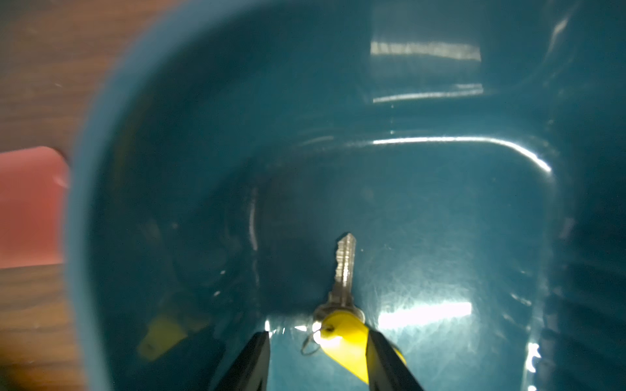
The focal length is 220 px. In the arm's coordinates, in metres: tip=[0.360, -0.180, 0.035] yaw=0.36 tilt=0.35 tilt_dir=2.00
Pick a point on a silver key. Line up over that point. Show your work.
Silver key: pixel (340, 296)
Going straight down, the gripper lands at: (314, 323)
Offset right in the picture ≈ 0.012 m
Offset up in the picture ≈ 0.012 m
Picture right, in the arm's axes = (cos(yaw), sin(yaw)) = (cos(0.36), sin(0.36)) = (0.936, 0.352)
Picture up, in the arm's axes = (-sin(yaw), cos(yaw)) = (-0.352, 0.936)
Move = offset right × picture right + offset up × picture up = 0.012 × (0.936, 0.352) + 0.012 × (-0.352, 0.936) = (0.007, 0.015) m
New position = tip + move = (0.360, -0.180) + (0.007, 0.015) = (0.367, -0.165) m
Length of the move = √(0.007² + 0.015²) = 0.017 m
Already lined up (within 0.02 m)? 0.017 < 0.02, so yes
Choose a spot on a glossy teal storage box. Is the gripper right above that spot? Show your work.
Glossy teal storage box: pixel (479, 194)
Going straight down, the gripper lands at: (314, 323)
Offset right in the picture ≈ 0.071 m
Offset up in the picture ≈ 0.057 m
Picture right, in the arm's axes = (cos(yaw), sin(yaw)) = (cos(0.36), sin(0.36)) = (0.936, 0.352)
Picture up, in the arm's axes = (-sin(yaw), cos(yaw)) = (-0.352, 0.936)
Move = offset right × picture right + offset up × picture up = 0.071 × (0.936, 0.352) + 0.057 × (-0.352, 0.936) = (0.046, 0.078) m
New position = tip + move = (0.360, -0.180) + (0.046, 0.078) = (0.406, -0.102) m
Length of the move = √(0.046² + 0.078²) = 0.091 m
Lined up (within 0.02 m)? 0.091 ≥ 0.02, so no
